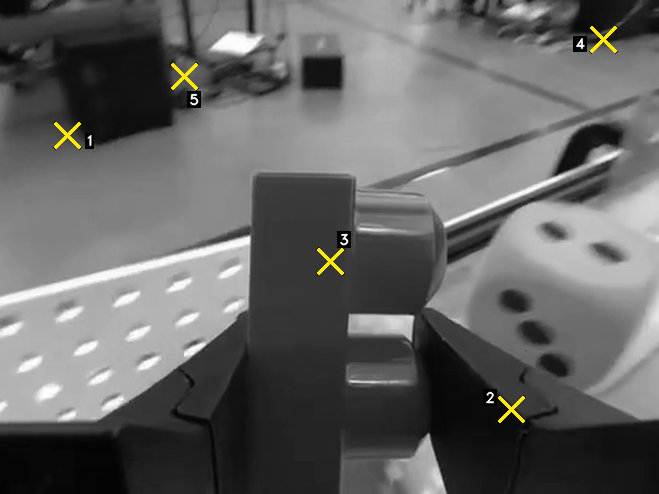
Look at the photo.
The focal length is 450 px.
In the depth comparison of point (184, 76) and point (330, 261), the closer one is point (330, 261).
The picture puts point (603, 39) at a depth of 3.67 meters.
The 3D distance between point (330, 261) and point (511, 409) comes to 0.04 meters.
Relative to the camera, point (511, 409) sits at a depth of 0.07 meters.
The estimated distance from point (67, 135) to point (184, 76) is 0.89 meters.
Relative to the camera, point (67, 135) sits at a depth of 2.35 meters.
